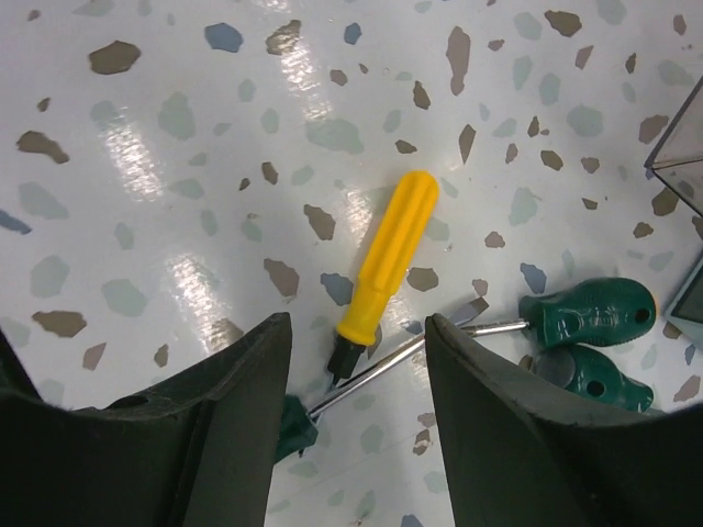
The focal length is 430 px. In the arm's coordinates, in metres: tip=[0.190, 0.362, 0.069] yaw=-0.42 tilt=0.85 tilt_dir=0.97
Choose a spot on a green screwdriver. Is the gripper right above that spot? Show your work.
Green screwdriver: pixel (588, 311)
Spot straight below the gripper: (333, 302)
Error right in the image: about 0.117 m
Error up in the image: about -0.004 m
Image right, in the arm's axes = (cos(yaw), sin(yaw)) = (cos(-0.42), sin(-0.42)) = (0.913, -0.408)
Image up, in the arm's axes = (-sin(yaw), cos(yaw)) = (0.408, 0.913)
Move = error right * image right + error up * image up = 0.117 * (0.913, -0.408) + (-0.004) * (0.408, 0.913) = (0.105, -0.051) m
Goal = tip + move = (0.190, 0.362) + (0.105, -0.051) = (0.295, 0.311) m
Distance to move = sqrt(0.105^2 + (-0.051)^2) = 0.117 m
Lined up (within 0.02 m)? 0.117 >= 0.02, so no
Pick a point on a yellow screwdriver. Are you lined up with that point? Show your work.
Yellow screwdriver: pixel (385, 264)
Spot straight below the gripper: (333, 302)
Error right in the image: about 0.019 m
Error up in the image: about 0.018 m
Image right, in the arm's axes = (cos(yaw), sin(yaw)) = (cos(-0.42), sin(-0.42)) = (0.913, -0.408)
Image up, in the arm's axes = (-sin(yaw), cos(yaw)) = (0.408, 0.913)
Move = error right * image right + error up * image up = 0.019 * (0.913, -0.408) + 0.018 * (0.408, 0.913) = (0.025, 0.009) m
Goal = tip + move = (0.190, 0.362) + (0.025, 0.009) = (0.215, 0.371) m
Distance to move = sqrt(0.025^2 + 0.009^2) = 0.027 m
Lined up (within 0.02 m)? 0.027 >= 0.02, so no
